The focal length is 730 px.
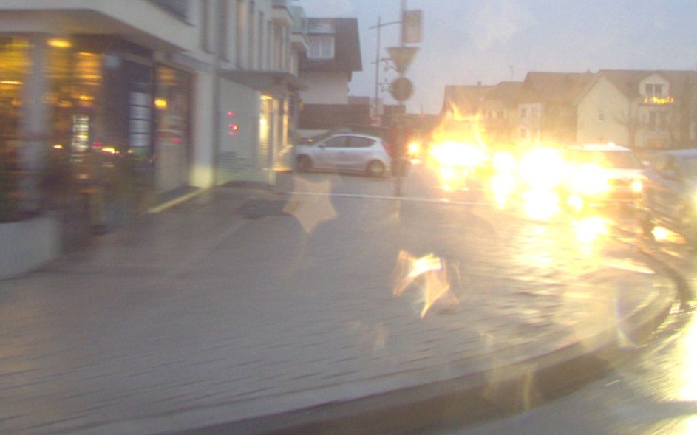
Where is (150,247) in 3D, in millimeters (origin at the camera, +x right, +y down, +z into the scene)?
(-2624, 388, 9552)

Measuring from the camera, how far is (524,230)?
42.8 feet

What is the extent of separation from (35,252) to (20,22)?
2752mm

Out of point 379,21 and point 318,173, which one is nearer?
point 318,173

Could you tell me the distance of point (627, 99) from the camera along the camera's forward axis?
3174 inches

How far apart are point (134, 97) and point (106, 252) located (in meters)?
3.66

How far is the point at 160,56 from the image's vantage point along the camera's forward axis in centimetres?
1304

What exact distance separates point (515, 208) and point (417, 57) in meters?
4.52

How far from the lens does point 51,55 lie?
9802 millimetres

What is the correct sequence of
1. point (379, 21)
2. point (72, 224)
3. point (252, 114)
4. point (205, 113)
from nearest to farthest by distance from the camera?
point (72, 224) → point (205, 113) → point (252, 114) → point (379, 21)

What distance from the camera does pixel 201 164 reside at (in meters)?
17.1

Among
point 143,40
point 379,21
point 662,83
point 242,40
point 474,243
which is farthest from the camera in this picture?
point 662,83

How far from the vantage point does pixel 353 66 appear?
5311 centimetres

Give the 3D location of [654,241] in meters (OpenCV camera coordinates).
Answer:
(4.91, 0.33, 13.13)

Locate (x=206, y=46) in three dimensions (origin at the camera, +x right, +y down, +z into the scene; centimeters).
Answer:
(-338, -391, 1701)

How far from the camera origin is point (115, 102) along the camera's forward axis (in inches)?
424

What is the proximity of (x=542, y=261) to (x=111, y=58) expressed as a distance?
6.66m

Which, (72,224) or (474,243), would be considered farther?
(474,243)

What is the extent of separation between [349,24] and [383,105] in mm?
16261

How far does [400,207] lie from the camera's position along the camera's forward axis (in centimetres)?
1543

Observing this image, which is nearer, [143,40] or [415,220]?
[143,40]

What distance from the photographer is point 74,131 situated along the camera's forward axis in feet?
34.9

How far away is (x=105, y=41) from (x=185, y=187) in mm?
6231
